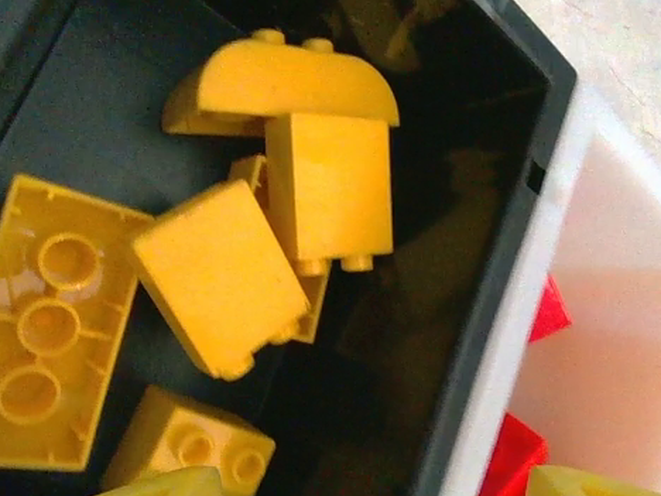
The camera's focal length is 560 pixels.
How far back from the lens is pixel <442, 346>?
Depth: 13.3 centimetres.

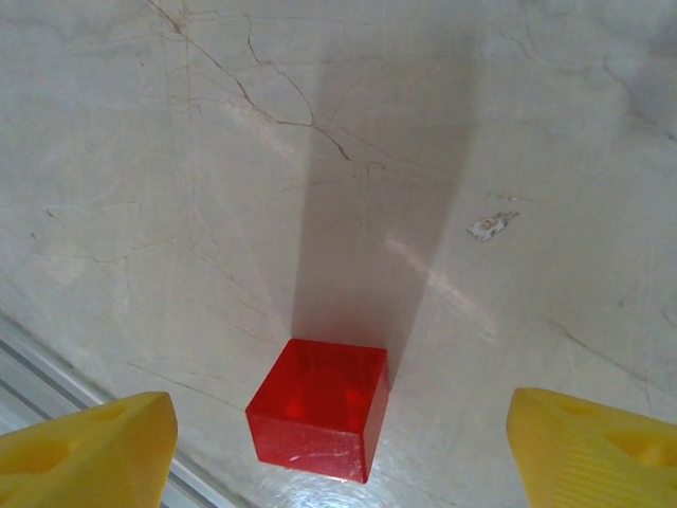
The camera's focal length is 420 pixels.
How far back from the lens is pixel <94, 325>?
Depth: 16.1 centimetres.

